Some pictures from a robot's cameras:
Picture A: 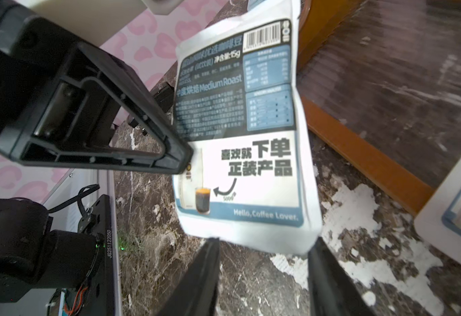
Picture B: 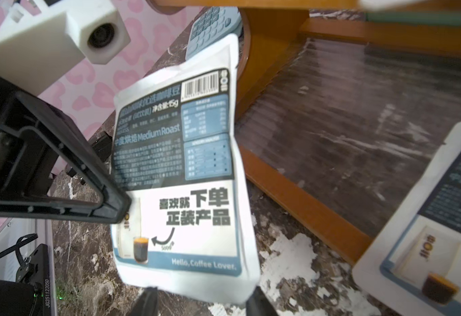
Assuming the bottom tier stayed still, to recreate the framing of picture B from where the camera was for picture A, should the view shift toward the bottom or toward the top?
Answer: toward the top
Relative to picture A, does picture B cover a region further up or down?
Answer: up
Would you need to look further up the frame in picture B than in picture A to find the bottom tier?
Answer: no
